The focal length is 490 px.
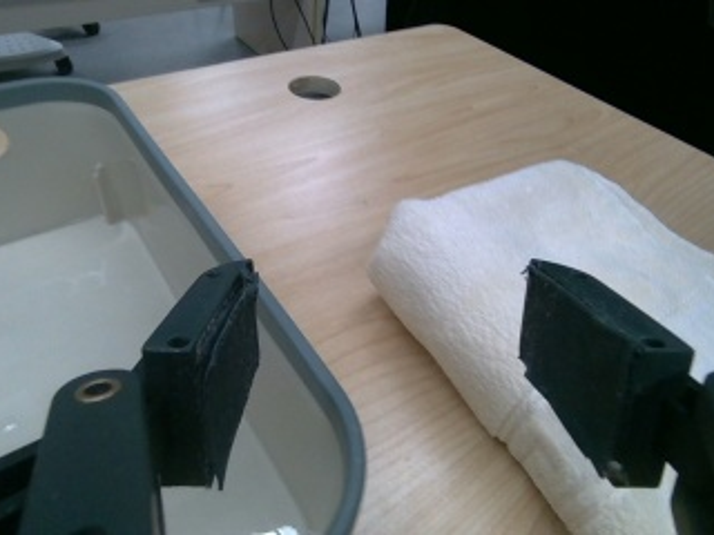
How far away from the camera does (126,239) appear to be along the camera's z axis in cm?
28.4

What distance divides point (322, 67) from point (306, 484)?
16.56 inches

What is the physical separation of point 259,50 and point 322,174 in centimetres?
171.2

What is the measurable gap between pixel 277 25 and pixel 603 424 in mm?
1832

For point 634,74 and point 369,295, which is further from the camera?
point 634,74

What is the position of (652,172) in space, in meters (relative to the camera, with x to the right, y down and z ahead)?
(0.241, -0.077, 0.402)

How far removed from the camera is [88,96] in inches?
9.64

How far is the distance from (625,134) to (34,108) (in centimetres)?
45.8

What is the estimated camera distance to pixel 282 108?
422 mm

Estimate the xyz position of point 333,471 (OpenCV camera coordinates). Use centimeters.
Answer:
(-0.7, 6.1, 14.4)

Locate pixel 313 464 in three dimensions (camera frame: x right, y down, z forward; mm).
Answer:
(-15, 66, 160)

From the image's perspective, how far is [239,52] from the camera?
1843 mm

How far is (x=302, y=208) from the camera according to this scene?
1.076ft

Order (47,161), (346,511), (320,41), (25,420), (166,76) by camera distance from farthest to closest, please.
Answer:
(320,41) > (166,76) > (47,161) > (25,420) > (346,511)

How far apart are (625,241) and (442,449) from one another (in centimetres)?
15.5

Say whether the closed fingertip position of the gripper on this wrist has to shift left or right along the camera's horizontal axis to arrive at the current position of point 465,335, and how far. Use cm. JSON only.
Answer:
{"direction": "right", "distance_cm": 4.1}

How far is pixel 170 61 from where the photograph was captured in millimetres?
1732

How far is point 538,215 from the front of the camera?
0.883 ft

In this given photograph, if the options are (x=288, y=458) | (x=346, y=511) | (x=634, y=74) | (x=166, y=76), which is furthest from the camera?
(x=634, y=74)

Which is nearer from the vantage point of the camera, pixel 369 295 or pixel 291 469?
pixel 291 469

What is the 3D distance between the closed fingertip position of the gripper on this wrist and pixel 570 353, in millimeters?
43

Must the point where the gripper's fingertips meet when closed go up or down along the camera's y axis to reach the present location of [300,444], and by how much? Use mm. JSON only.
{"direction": "down", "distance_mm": 53}

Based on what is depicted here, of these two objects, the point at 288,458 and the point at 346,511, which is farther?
the point at 288,458

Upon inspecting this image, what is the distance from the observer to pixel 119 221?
0.291 m

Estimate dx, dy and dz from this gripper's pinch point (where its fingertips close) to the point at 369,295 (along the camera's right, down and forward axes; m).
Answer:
(0.001, 0.008, 0.165)

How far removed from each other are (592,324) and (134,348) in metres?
0.216

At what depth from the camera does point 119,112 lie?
0.757ft
